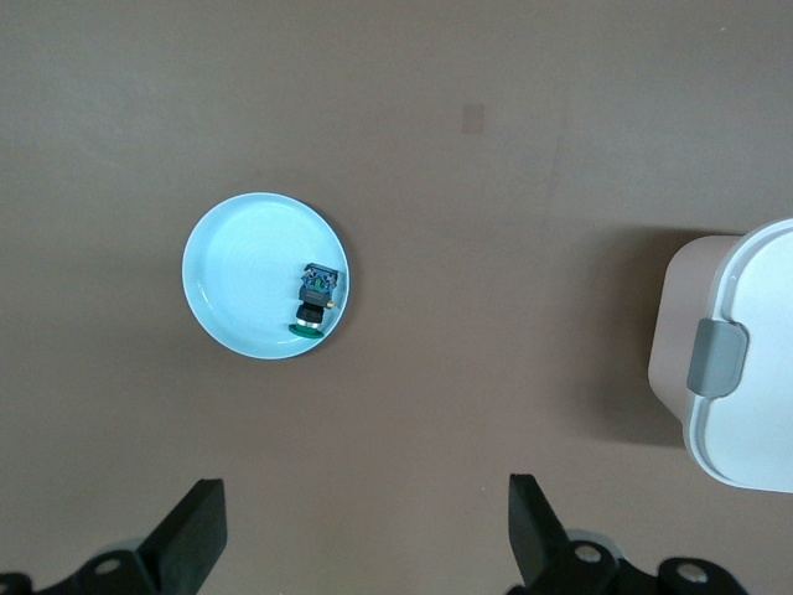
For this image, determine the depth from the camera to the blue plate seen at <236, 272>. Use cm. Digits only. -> 54.2
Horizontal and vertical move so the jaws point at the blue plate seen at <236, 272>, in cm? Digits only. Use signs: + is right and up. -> -17.6, 6.4
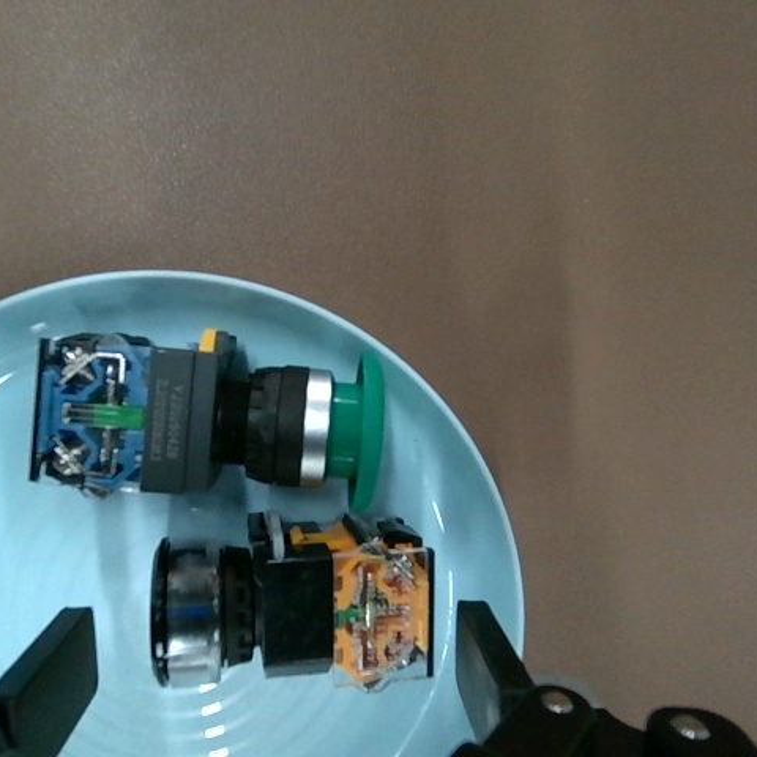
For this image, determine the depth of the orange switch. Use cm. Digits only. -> 14.2
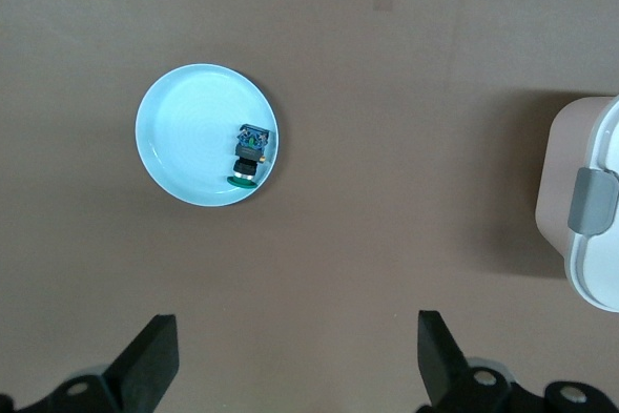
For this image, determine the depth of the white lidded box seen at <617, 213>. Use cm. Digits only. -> 39.0
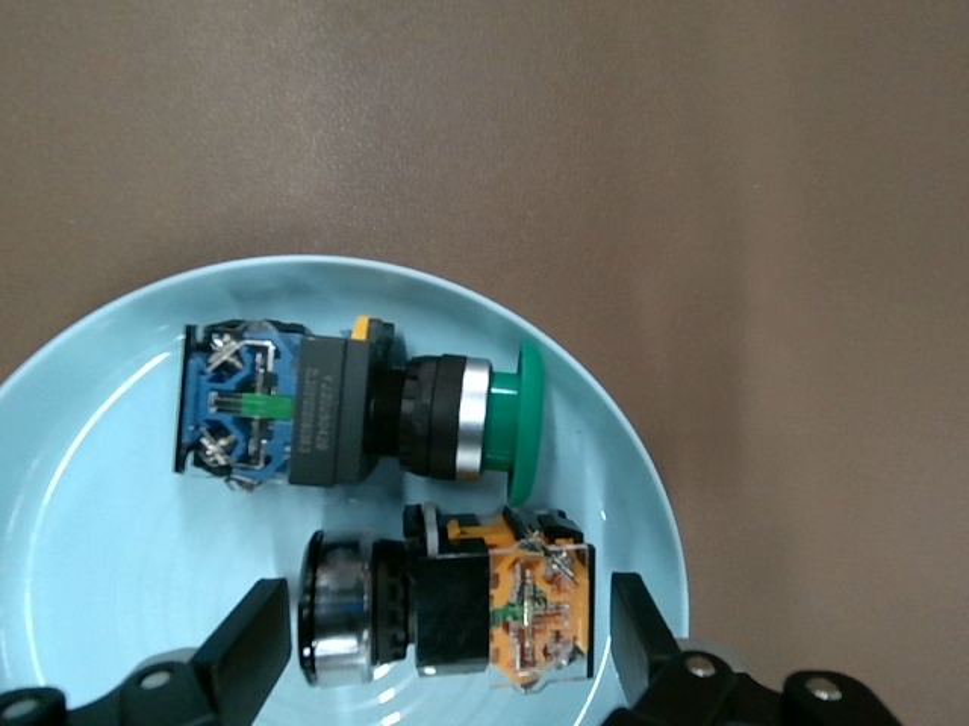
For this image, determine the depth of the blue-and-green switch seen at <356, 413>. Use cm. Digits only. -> 12.6
